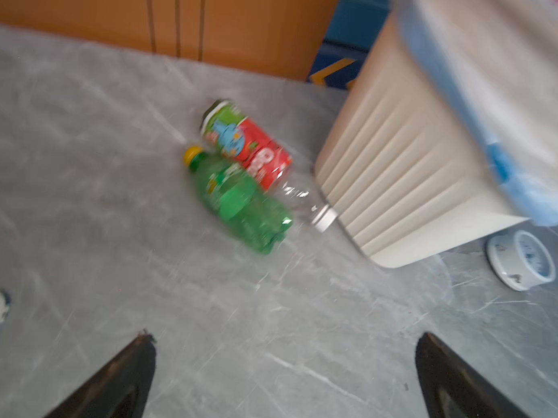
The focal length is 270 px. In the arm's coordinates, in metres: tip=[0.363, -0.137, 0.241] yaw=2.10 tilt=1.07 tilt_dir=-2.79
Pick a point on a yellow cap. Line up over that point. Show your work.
Yellow cap: at (195, 150)
Where the gripper would land: (214, 374)
Offset right in the image ≈ -0.058 m
Offset up in the image ≈ 0.227 m
Image right, in the arm's axes = (cos(yaw), sin(yaw)) = (cos(2.10), sin(2.10)) = (-0.505, 0.863)
Image up, in the arm's axes = (-sin(yaw), cos(yaw)) = (-0.863, -0.505)
Move = offset right × image right + offset up × image up = -0.058 × (-0.505, 0.863) + 0.227 × (-0.863, -0.505) = (-0.167, -0.165) m
New position = tip + move = (0.363, -0.137) + (-0.167, -0.165) = (0.196, -0.302) m
Length of the move = √((-0.167)² + (-0.165)²) = 0.235 m
Lined up before moving (within 0.02 m)? 0.235 ≥ 0.02, so no
